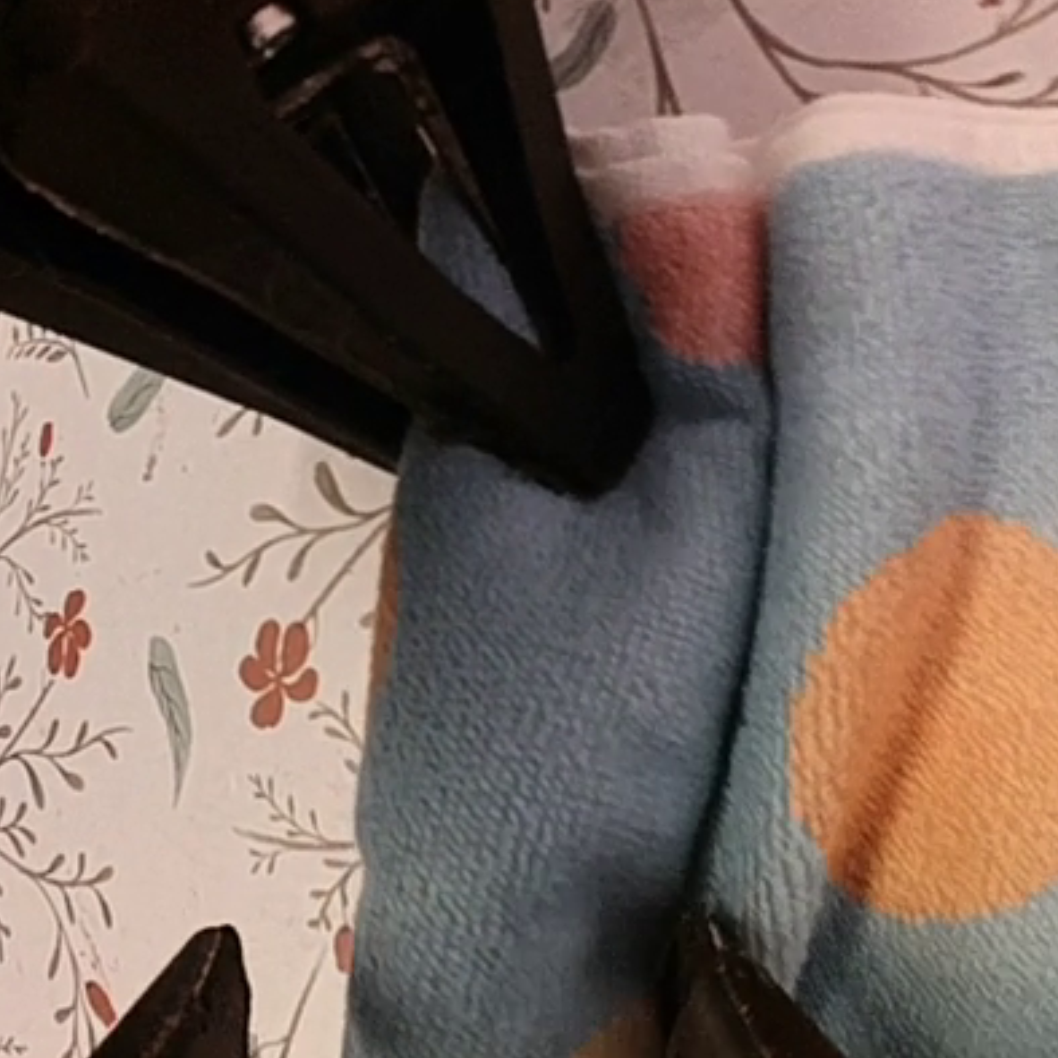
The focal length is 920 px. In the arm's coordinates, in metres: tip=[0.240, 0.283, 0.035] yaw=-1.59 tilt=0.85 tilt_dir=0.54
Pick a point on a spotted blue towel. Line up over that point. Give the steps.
Spotted blue towel: at (908, 672)
Spot straight below the gripper: (456, 968)
Offset right in the image ≈ 0.048 m
Offset up in the image ≈ 0.031 m
Image right, in the arm's axes = (cos(yaw), sin(yaw)) = (cos(-1.59), sin(-1.59)) = (-0.019, -1.000)
Image up, in the arm's axes = (-sin(yaw), cos(yaw)) = (1.000, -0.019)
Move = offset right · image right + offset up · image up = 0.048 · (-0.019, -1.000) + 0.031 · (1.000, -0.019) = (0.030, -0.049) m
New position = tip + move = (0.240, 0.283) + (0.030, -0.049) = (0.270, 0.234) m
Distance to move = √(0.030² + (-0.049)²) = 0.057 m
Already lined up (within 0.02 m)? 0.057 ≥ 0.02, so no
